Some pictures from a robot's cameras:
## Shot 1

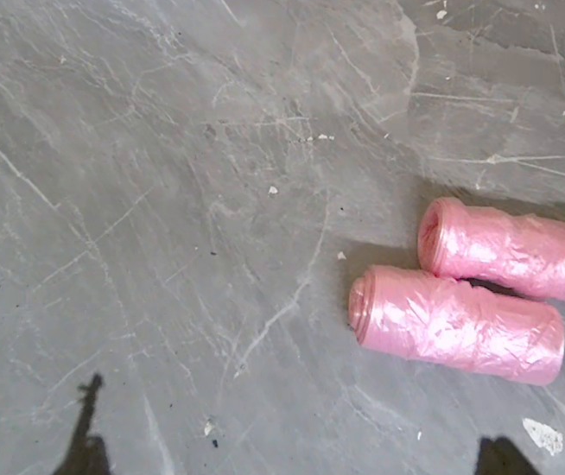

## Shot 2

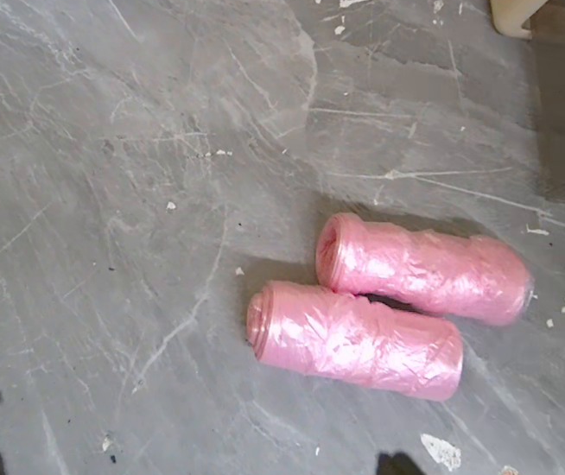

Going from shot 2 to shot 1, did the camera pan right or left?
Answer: left
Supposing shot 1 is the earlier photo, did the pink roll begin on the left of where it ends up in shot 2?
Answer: no
